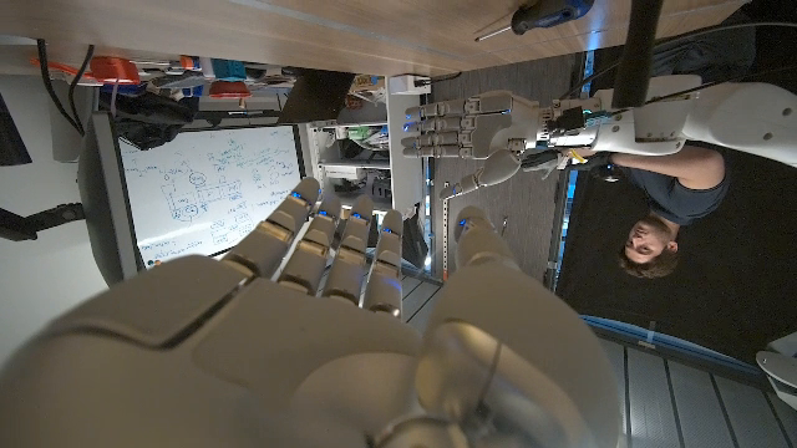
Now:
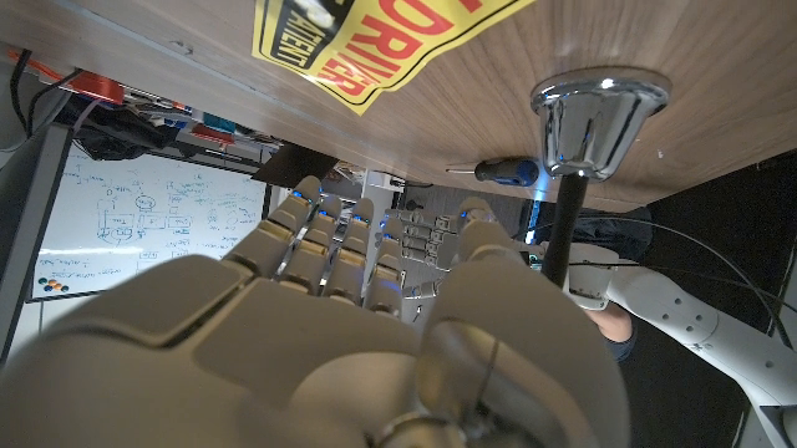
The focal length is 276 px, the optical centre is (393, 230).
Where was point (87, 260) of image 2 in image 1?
[174, 239]
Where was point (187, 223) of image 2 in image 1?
[237, 188]
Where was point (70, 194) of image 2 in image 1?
[138, 187]
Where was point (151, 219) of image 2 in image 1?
[208, 192]
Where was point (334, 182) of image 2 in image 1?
[356, 109]
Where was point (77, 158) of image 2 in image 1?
[130, 153]
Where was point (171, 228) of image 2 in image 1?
[226, 196]
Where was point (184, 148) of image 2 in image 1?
[210, 117]
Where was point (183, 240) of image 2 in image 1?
[240, 204]
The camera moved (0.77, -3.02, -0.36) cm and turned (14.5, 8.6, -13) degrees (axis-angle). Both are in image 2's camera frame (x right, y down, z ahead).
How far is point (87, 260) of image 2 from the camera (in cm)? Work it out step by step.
In image 1: (174, 239)
Lens distortion: small
With the camera's turn undone = (174, 239) rotated by (-14.5, -8.6, 13) degrees = (87, 253)
Shift in y = 253 − 260 = -7 px, too small to triangulate
Depth ≈ 145.4 cm
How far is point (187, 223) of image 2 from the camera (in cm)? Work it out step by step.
In image 1: (237, 188)
Lens distortion: small
With the camera's turn undone = (237, 188) rotated by (-14.5, -8.6, 13) degrees = (189, 215)
Shift in y = 215 − 223 = -8 px, too small to triangulate
Depth ≈ 179.0 cm
